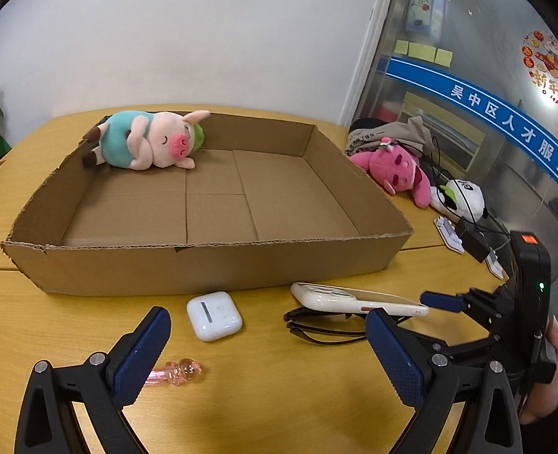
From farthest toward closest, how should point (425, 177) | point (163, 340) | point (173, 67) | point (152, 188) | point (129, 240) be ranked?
point (173, 67)
point (425, 177)
point (152, 188)
point (129, 240)
point (163, 340)

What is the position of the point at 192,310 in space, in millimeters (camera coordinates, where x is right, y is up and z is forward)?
(-74, -71, 184)

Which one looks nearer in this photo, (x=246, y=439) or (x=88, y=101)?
(x=246, y=439)

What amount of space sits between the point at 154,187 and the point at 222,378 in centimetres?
27.7

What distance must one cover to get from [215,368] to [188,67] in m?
0.926

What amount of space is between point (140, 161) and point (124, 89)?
647 millimetres

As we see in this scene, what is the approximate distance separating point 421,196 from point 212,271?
0.561 meters

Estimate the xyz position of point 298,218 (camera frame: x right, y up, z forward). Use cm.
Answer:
(2.8, 1.2, 34.3)

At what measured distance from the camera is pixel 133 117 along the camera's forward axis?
0.281 meters

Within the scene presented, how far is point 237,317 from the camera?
0.192 meters

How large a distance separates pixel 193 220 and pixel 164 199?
0.061m

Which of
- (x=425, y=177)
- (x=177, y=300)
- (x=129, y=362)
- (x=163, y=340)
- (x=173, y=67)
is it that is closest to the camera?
(x=129, y=362)

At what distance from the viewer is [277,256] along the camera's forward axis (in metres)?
0.198

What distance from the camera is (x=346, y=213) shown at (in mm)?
396

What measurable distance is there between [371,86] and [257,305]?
3.690ft

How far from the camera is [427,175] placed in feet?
2.341

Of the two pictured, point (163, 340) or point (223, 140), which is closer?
point (163, 340)

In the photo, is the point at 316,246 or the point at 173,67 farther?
the point at 173,67

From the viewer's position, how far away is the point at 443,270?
0.362 metres

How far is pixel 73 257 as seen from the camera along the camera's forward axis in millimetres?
125

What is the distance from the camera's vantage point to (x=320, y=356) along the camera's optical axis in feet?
0.646

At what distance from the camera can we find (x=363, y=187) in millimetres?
355

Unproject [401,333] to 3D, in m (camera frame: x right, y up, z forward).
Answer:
(0.052, -0.044, 0.082)
